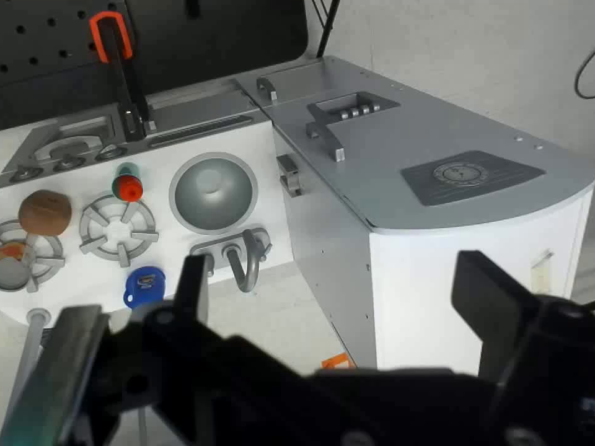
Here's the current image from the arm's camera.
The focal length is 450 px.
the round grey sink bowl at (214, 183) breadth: 16.1 cm
